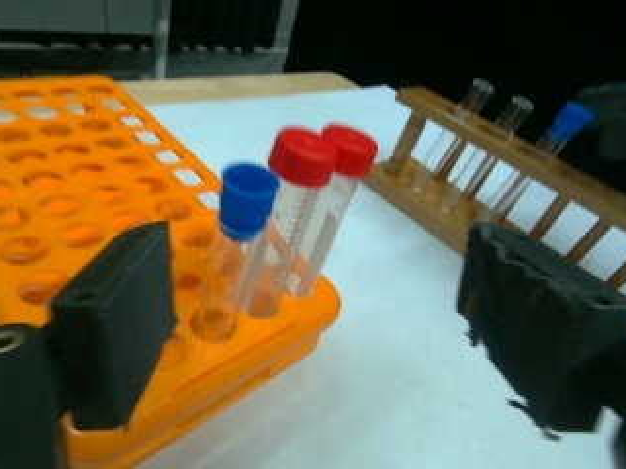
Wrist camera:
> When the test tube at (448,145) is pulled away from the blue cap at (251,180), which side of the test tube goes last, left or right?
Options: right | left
left
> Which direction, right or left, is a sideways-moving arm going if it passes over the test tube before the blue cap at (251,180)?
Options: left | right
left
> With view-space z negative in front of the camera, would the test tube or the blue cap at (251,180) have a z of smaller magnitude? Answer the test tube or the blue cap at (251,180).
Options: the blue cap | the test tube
the blue cap
